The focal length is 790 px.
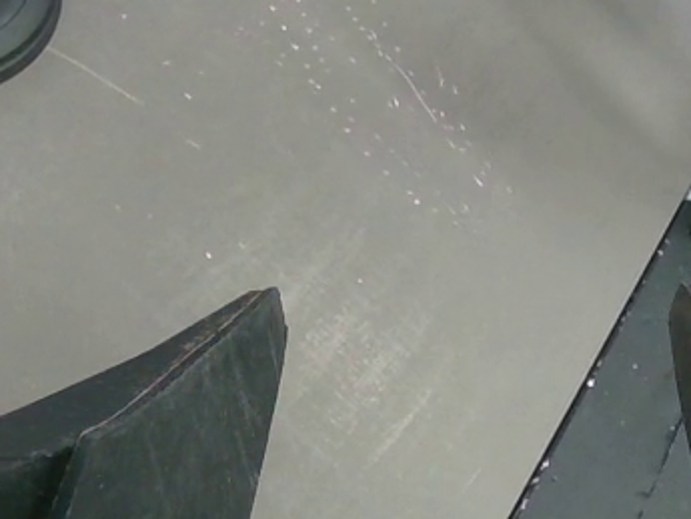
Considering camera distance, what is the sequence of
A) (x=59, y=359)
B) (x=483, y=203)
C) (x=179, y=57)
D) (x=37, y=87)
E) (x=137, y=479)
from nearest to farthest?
(x=137, y=479)
(x=59, y=359)
(x=37, y=87)
(x=179, y=57)
(x=483, y=203)

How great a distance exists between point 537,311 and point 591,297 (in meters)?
0.039

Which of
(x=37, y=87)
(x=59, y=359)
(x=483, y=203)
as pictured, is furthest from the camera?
(x=483, y=203)

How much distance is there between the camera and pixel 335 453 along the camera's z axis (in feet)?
1.196

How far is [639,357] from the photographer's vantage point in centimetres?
43.4

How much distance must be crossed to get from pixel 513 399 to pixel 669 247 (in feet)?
0.504

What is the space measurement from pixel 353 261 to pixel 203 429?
0.281 m

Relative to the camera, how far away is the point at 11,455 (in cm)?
7.9

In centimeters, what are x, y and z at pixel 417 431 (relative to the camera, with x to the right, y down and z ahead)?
(3.5, 8.2, 38.0)

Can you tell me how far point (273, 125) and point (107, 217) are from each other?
0.091 metres

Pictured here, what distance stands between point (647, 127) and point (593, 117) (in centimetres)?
4.5

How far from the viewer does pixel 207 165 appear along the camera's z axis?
378mm

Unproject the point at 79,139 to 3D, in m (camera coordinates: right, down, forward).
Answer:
(-0.115, -0.053, 0.361)

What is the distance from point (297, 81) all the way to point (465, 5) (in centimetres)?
12.6

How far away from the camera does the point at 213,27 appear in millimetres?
397

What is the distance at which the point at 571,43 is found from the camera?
1.583ft

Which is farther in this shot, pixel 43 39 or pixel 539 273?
pixel 539 273

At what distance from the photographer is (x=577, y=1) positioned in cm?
49.4

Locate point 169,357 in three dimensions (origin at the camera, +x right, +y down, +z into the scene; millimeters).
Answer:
(-24, 13, 113)

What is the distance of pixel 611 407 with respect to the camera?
0.418m

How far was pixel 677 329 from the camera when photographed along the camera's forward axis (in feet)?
0.451

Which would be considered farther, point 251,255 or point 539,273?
point 539,273
